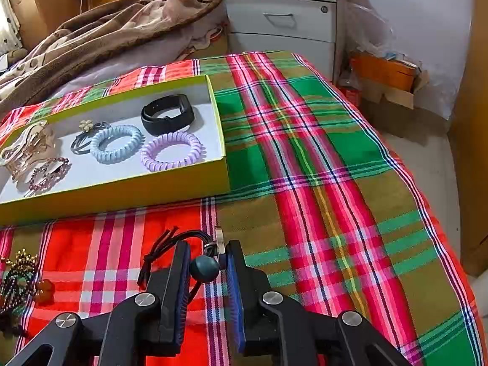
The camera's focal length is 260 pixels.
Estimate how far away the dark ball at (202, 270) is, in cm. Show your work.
Actual size ≈ 1.3 cm
Endpoints: (195, 280), (213, 257)
Apparent size = sqrt((213 - 195)^2 + (280 - 257)^2) = 29 px
Depth = focal length * actual size / apparent size = 260 * 1.3 / 29 = 11.7 cm
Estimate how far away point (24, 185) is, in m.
0.24
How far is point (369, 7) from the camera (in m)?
0.78
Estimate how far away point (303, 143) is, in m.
0.21
